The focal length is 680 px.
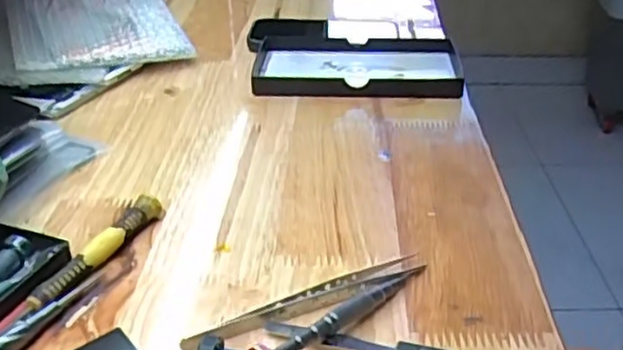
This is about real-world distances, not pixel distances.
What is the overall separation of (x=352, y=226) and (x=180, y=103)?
222 millimetres

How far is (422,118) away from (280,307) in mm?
259

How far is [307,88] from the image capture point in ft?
1.876

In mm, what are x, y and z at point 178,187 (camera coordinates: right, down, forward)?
(-86, 8, 449)

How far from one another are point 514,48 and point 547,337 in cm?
234.3

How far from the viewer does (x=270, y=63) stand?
650mm

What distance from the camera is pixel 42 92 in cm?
56.0

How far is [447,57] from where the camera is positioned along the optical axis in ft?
2.129

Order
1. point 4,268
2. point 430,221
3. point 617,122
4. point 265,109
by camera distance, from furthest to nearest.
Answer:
point 617,122, point 265,109, point 430,221, point 4,268

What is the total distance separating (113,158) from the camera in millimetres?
483

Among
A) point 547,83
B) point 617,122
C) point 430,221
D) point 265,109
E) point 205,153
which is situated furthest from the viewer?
point 547,83

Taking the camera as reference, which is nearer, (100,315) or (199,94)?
(100,315)

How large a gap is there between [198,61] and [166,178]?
0.679 feet

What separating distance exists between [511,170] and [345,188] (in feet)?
5.355

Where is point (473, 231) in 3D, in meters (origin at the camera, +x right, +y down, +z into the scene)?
(0.095, 0.033, 0.398)

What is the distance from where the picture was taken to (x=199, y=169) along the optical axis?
471mm

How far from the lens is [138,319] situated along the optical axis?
34.1 centimetres

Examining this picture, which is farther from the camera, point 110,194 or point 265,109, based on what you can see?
point 265,109

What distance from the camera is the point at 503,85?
238.4cm

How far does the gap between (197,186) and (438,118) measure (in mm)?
207

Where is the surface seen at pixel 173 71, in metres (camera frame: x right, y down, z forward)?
(-0.124, -0.093, 0.618)

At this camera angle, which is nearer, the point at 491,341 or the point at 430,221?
the point at 491,341

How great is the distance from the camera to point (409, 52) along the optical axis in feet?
2.124
